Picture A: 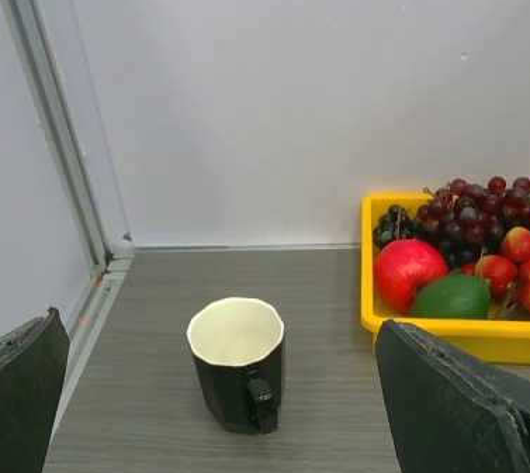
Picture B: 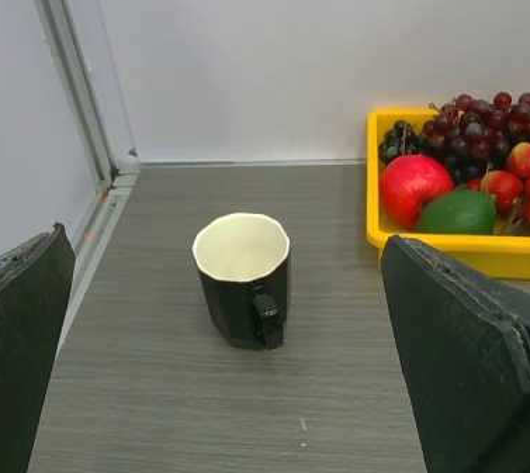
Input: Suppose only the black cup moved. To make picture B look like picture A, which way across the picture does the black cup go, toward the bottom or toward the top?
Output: Toward the bottom
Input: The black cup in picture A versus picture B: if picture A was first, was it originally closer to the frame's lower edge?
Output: Yes
